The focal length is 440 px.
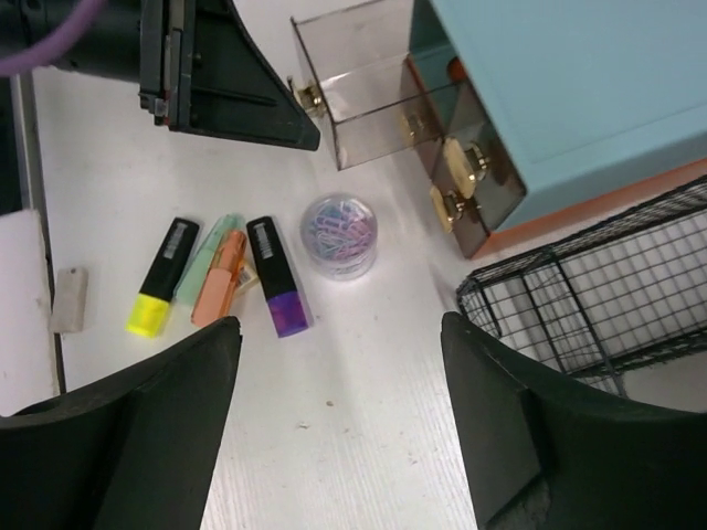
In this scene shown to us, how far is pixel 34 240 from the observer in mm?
387

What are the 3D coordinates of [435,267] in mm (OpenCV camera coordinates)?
(69, 0, 375)

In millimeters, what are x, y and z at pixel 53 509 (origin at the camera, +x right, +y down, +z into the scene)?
(-43, 34, 61)

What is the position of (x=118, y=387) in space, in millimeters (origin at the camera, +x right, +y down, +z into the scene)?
(-47, 24, 87)

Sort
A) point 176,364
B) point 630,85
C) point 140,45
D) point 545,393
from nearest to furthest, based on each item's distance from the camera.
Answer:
point 545,393 → point 176,364 → point 140,45 → point 630,85

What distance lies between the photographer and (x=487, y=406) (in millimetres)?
98

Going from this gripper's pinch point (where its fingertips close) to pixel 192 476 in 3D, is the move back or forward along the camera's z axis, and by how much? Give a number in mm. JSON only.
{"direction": "back", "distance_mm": 44}

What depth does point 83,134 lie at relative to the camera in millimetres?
416

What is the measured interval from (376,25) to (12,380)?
43.1cm

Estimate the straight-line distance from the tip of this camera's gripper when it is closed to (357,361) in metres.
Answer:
0.216

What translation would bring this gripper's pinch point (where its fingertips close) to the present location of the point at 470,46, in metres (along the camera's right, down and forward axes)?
(0.073, -0.151, 0.109)

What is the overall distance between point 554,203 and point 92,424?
0.272 m

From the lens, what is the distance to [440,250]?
37.9cm

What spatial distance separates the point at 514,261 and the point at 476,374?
21.3cm

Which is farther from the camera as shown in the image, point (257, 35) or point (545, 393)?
point (257, 35)

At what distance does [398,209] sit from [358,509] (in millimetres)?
246

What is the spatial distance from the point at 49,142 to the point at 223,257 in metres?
0.225

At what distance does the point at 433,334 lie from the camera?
36.1 cm

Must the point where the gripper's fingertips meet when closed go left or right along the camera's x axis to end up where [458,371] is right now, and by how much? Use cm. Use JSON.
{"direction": "right", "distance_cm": 3.5}

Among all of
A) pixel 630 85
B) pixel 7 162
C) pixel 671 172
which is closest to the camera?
pixel 630 85

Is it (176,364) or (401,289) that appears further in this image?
(401,289)

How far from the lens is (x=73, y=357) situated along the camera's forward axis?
1.188 ft

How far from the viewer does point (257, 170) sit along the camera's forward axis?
401mm

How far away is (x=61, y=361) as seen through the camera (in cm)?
36.3

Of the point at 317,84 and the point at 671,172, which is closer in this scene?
the point at 317,84

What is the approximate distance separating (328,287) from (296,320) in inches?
1.64

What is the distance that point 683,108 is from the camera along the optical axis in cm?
24.5
